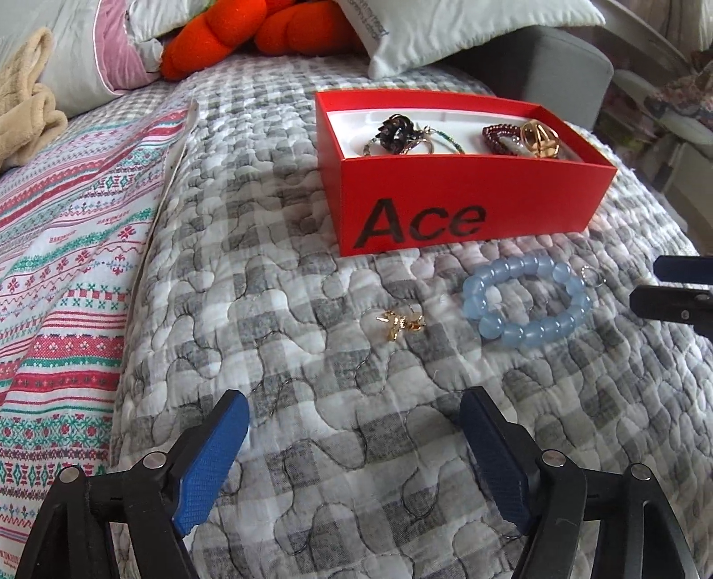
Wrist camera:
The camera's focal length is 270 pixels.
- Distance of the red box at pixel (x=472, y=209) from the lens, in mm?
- ~161 millimeters
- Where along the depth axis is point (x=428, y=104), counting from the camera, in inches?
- ~8 inches
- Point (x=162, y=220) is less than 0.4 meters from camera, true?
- yes
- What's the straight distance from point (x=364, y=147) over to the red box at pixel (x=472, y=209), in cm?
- ~7 centimeters
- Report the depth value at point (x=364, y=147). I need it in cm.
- ~18 centimeters
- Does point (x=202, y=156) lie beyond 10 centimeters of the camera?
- yes
